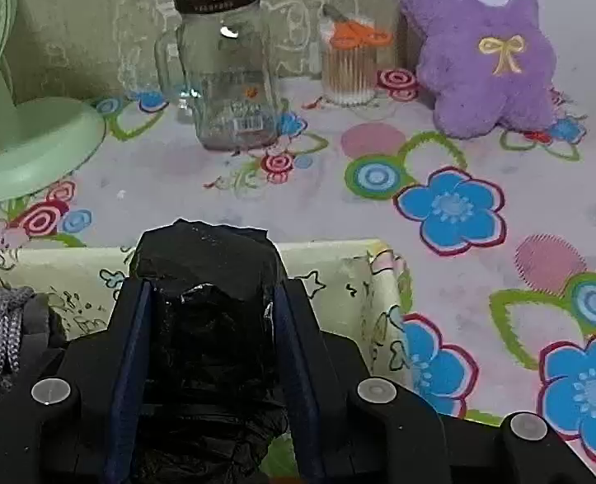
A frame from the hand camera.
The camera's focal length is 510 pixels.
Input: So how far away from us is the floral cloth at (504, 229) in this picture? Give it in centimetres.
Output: Approx. 33.9cm
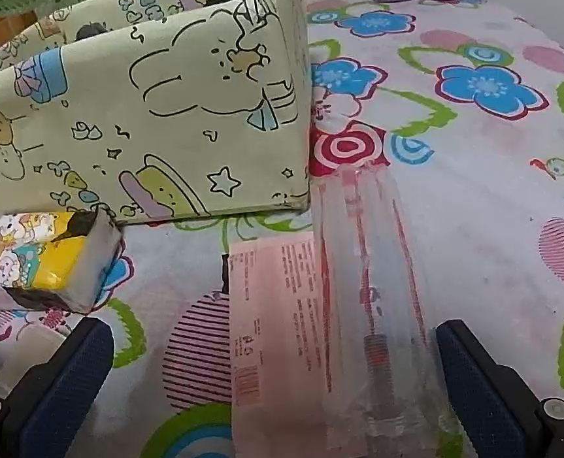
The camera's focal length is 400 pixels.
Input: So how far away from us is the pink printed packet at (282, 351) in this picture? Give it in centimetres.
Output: Approx. 13.0cm
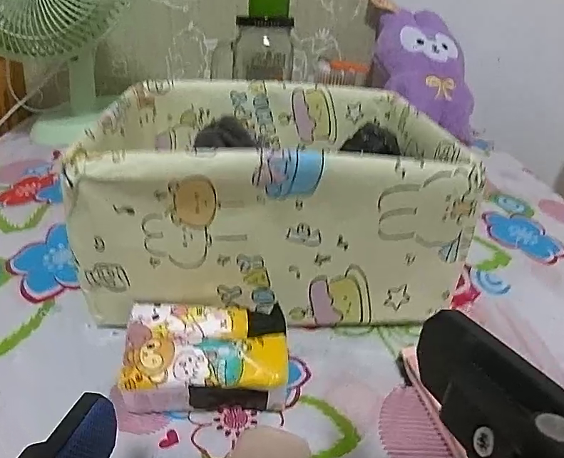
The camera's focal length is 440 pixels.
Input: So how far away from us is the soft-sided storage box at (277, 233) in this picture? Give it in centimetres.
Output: Approx. 19.4cm
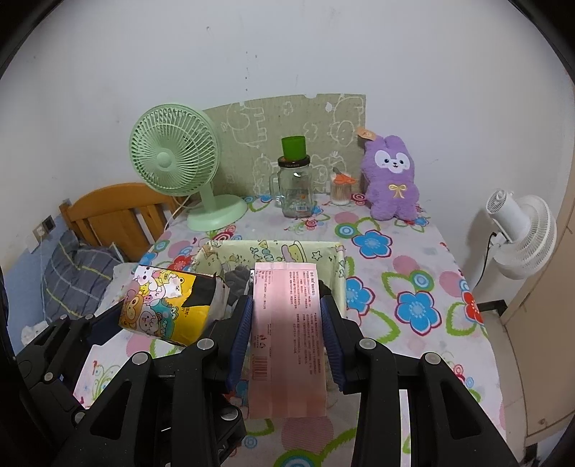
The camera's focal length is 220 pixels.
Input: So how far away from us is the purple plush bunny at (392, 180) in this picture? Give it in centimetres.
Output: Approx. 44.5cm
